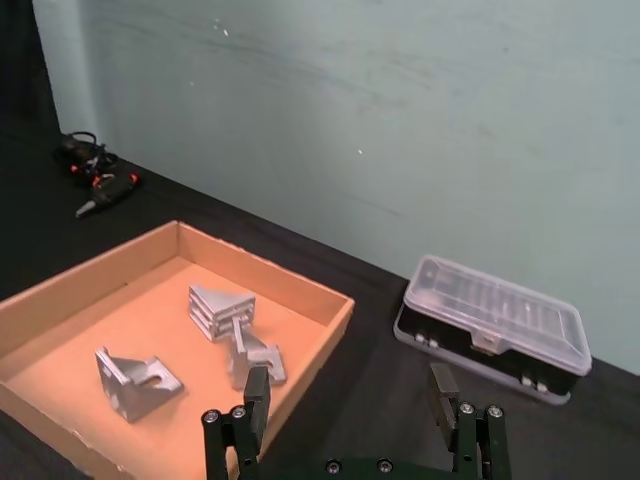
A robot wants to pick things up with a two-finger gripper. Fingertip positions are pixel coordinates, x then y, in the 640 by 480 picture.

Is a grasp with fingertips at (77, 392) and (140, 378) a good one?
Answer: Yes

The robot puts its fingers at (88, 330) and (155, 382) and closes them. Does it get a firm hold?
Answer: No

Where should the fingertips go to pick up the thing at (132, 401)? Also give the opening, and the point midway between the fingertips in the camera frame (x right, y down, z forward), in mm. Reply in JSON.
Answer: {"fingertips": [[87, 359], [160, 419]], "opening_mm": 75, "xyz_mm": [-132, 99, 262]}

